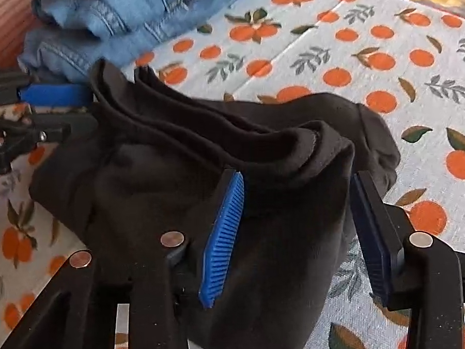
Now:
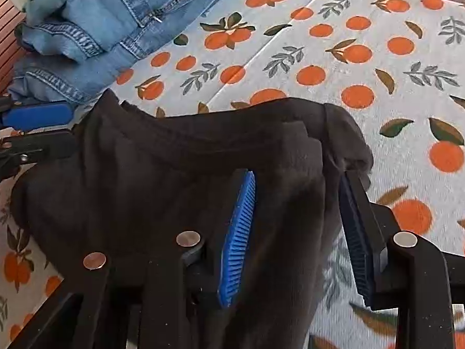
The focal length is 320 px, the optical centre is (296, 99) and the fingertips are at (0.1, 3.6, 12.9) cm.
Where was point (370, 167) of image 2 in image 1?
[396, 166]
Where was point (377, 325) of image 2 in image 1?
[394, 316]
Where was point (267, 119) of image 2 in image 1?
[302, 112]
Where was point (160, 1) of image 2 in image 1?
out of view
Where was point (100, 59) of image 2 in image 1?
[123, 38]
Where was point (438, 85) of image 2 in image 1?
[455, 98]
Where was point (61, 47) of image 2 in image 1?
[86, 22]
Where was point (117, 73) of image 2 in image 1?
[137, 55]
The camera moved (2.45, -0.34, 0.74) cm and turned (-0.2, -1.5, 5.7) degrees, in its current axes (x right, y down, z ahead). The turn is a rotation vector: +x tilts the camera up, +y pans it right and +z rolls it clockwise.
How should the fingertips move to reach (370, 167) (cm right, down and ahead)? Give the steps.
Match in image 1: (396, 166)
Lens distortion: small
With the camera's turn undone = (396, 166) rotated by (0.2, 1.5, -5.7) degrees = (411, 155)
Shift in x = 411 - 370 = 41 px
Pixels from centre = 411 - 296 = 115 px
Depth = (focal length × move right - pixels from centre × move ahead) / shift = (320 × 2.45 - 115 × 0.74) / 41 = (784 - 85.1) / 41 = 698.9 / 41 = 17.0 cm
Right of the camera ≈ 4.1 cm
Down from the camera ≈ 3.7 cm
Offset = (right, down, depth) - fingertips = (4.1, 3.7, 17.0) - (0.1, 3.6, 12.9) = (4.0, 0.1, 4.1) cm
Would the fingertips close on that exact spot? no
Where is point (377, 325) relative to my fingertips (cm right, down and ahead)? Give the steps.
Match in image 1: (394, 316)
Lens distortion: too large to triangulate
Estimated depth ≈ 11.7 cm
Right of the camera ≈ 3.8 cm
Down from the camera ≈ 10.4 cm
Offset = (right, down, depth) - fingertips = (3.8, 10.4, 11.7) - (0.1, 3.6, 12.9) = (3.7, 6.8, -1.2) cm
Would the fingertips close on that exact spot? no
